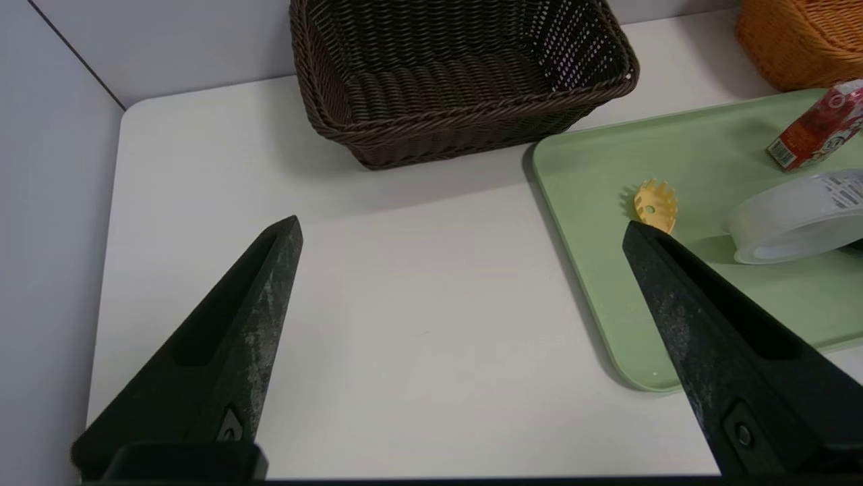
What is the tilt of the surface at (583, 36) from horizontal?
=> roughly 76 degrees
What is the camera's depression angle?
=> roughly 63 degrees
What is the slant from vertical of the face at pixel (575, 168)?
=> roughly 90 degrees
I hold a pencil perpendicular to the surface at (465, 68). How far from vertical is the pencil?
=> roughly 1 degree
